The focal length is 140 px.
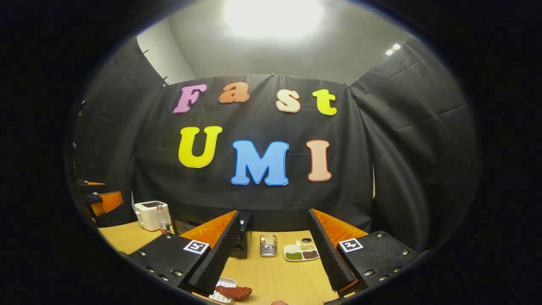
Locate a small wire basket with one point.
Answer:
(268, 245)

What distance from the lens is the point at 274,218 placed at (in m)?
0.736

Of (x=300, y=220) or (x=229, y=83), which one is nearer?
(x=300, y=220)

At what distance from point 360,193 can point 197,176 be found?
1.079 m

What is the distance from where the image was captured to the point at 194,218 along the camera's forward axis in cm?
70.7

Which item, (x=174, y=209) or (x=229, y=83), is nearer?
(x=174, y=209)

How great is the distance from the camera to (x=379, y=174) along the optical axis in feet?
2.203

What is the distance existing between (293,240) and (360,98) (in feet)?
4.043

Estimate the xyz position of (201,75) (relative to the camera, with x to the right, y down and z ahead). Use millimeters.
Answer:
(-1277, -1620, 1784)

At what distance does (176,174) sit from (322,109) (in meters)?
1.160

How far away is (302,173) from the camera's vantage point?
0.791 metres

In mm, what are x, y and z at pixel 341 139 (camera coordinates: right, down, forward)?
(471, -127, 848)

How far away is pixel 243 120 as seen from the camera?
84.9cm

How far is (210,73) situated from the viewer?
1781 mm

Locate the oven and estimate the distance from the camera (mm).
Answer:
[244,241], 413 mm

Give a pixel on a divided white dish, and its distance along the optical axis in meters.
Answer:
[301, 251], 0.448 meters

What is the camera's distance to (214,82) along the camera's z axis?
0.931 meters

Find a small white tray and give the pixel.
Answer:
(222,284)

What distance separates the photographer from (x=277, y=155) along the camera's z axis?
80.7 cm

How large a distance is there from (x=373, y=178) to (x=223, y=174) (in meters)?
0.996
